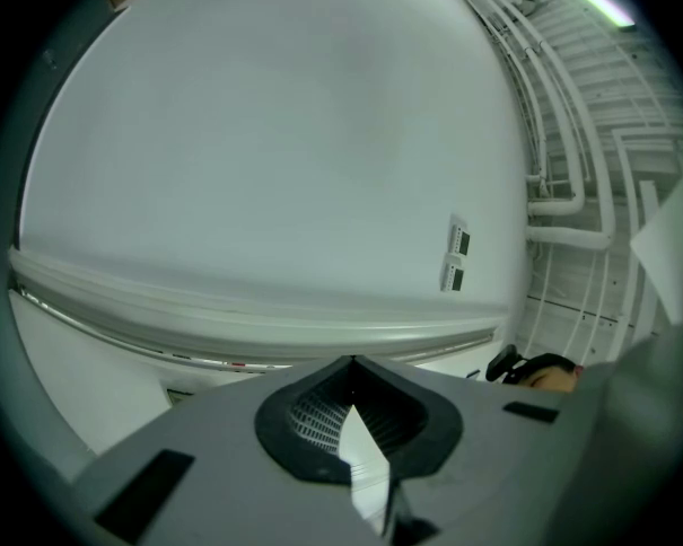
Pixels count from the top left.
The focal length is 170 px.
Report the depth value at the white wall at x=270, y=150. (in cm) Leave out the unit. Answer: 24.5
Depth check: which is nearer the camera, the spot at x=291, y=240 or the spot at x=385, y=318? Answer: spot at x=291, y=240
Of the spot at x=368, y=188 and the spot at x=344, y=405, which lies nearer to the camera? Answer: spot at x=344, y=405
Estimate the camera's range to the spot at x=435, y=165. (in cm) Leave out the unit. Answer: 36.6
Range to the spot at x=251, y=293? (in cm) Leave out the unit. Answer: 27.2
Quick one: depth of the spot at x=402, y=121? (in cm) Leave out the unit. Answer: 31.2
